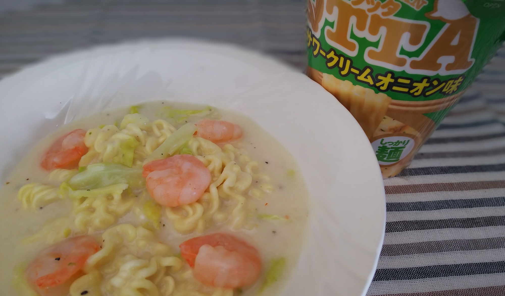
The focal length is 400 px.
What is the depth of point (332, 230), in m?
0.166
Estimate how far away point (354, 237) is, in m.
0.156
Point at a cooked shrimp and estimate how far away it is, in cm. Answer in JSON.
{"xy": [222, 260], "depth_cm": 15.3}
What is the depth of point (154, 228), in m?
0.176
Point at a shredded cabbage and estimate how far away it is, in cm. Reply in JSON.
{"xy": [106, 177], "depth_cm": 18.8}
